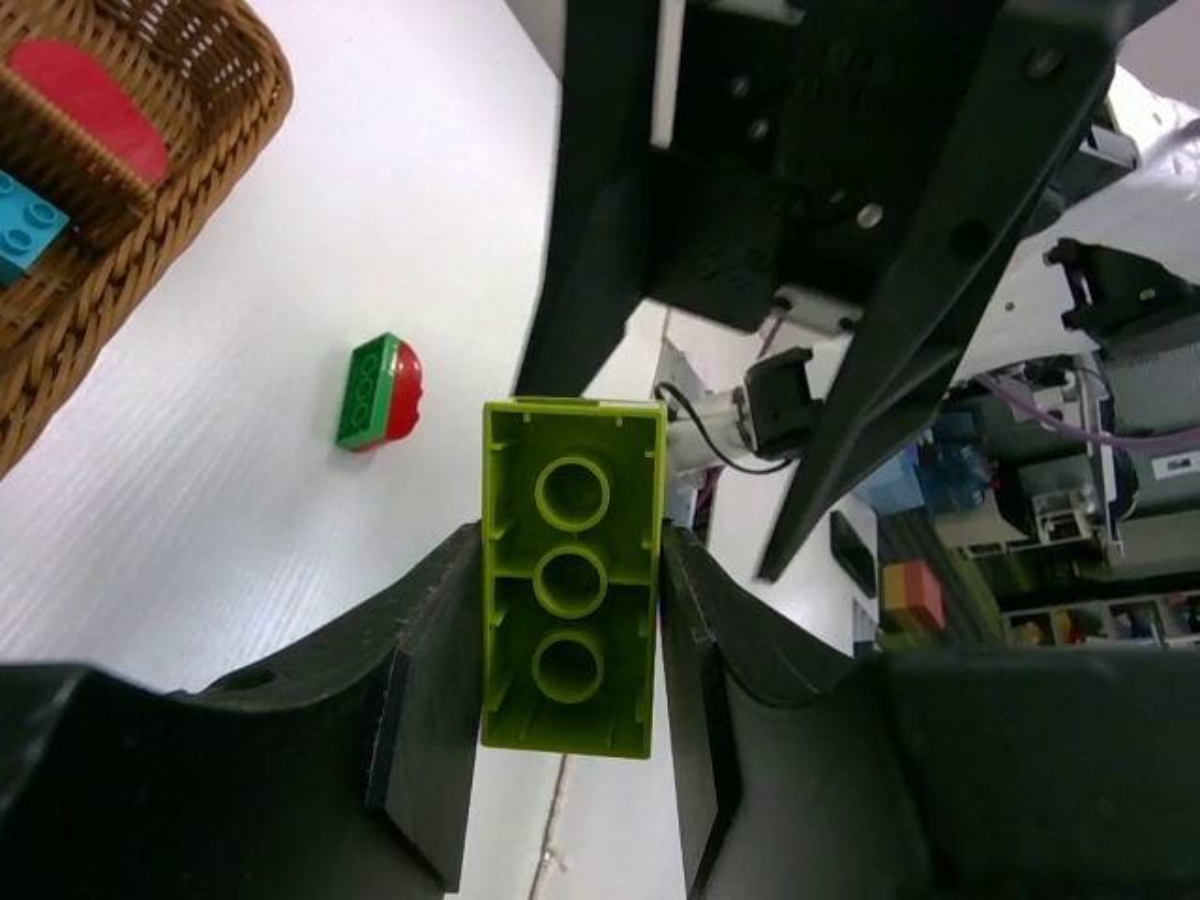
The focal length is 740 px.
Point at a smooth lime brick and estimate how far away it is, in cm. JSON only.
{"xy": [572, 467], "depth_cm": 13.6}
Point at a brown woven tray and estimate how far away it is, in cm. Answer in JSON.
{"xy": [201, 66], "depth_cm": 36.3}
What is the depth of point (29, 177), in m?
0.290
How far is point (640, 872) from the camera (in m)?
0.514
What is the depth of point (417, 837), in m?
0.086
